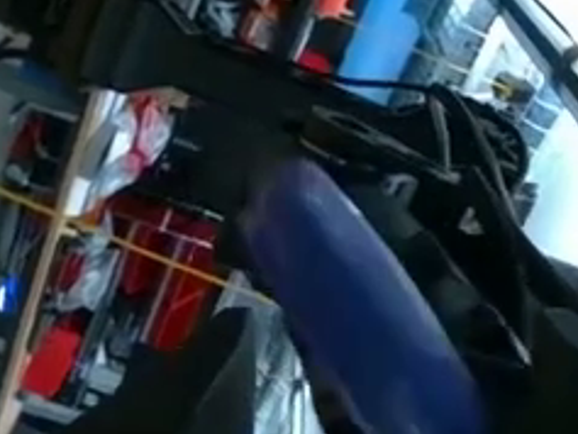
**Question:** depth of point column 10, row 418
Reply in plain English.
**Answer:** The estimated depth of point column 10, row 418 from the camera is 2.91 meters.

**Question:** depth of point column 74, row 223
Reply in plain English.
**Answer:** The estimated depth of point column 74, row 223 from the camera is 2.44 meters.

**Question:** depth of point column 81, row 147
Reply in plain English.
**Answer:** The estimated depth of point column 81, row 147 from the camera is 2.28 meters.

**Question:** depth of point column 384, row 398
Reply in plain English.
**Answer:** The estimated depth of point column 384, row 398 from the camera is 0.11 meters.

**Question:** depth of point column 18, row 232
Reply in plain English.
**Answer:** The estimated depth of point column 18, row 232 from the camera is 5.10 meters.

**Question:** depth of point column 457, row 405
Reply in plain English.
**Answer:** The estimated depth of point column 457, row 405 from the camera is 0.11 meters.

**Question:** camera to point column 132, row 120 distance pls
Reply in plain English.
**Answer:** The depth of point column 132, row 120 is 2.58 meters.

